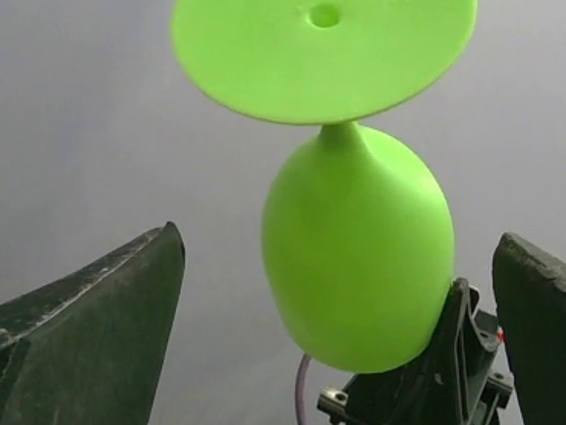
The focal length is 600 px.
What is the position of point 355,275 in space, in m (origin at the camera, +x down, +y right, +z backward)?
(0.022, 0.025, -0.207)

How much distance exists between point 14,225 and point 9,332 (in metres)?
0.719

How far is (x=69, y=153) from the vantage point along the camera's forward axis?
734 mm

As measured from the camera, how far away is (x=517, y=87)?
2.033 ft

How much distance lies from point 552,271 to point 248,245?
0.592m

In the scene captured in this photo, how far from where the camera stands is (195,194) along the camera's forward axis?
2.307 ft

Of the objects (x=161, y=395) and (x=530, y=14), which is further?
(x=161, y=395)

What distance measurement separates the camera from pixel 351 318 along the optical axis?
0.720ft

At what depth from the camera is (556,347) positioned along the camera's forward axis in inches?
4.02

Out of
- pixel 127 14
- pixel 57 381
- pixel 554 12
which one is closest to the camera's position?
pixel 57 381

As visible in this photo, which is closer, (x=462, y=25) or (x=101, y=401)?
(x=101, y=401)

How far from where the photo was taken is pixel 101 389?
108 millimetres

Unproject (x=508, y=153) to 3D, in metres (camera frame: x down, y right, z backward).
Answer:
(-0.064, 0.246, -0.629)

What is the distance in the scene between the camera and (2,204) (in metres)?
0.754

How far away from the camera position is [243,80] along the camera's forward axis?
0.132 metres

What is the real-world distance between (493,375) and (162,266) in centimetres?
24.6

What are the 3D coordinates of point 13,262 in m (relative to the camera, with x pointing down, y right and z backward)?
(0.058, -0.321, -0.752)

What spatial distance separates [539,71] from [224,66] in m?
0.572

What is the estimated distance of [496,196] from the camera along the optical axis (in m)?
0.635

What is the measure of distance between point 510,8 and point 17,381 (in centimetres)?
64.6

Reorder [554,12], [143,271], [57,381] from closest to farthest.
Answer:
[57,381] → [143,271] → [554,12]

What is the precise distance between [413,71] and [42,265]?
0.698 meters
